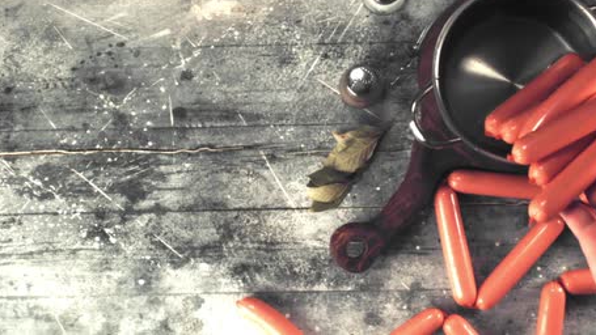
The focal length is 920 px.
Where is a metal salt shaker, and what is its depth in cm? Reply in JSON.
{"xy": [360, 87], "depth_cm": 94.0}
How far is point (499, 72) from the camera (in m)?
0.916
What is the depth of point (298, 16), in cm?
98.4
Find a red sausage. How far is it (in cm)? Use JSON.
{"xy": [577, 123], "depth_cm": 83.0}
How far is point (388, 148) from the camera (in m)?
0.976
